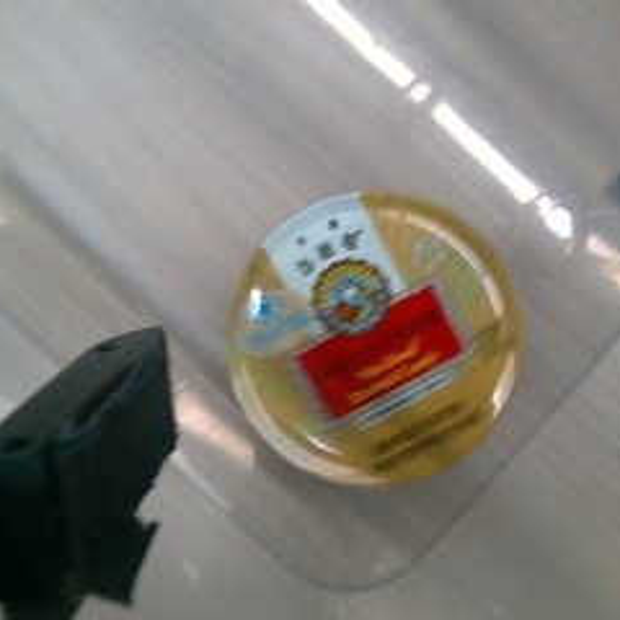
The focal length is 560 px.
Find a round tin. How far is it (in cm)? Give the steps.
Position in the image: (375, 339)
Edges: (231, 339), (520, 339)
Span in pixels = 520 - 231 = 289 px
True span: about 6.9 cm
Distance = focal length * true span / span in pixels = 560 * 6.9 / 289 = 13.4 cm
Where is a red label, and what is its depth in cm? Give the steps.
Position in the image: (357, 368)
Edges: (313, 389), (448, 319)
Span in pixels = sqrt((448 - 313)^2 + (389 - 319)^2) = 152 px
True span: about 3.6 cm
Distance = focal length * true span / span in pixels = 560 * 3.6 / 152 = 13.3 cm
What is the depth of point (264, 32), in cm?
15.7
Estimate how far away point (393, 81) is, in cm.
16.0
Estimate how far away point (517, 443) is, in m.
0.163
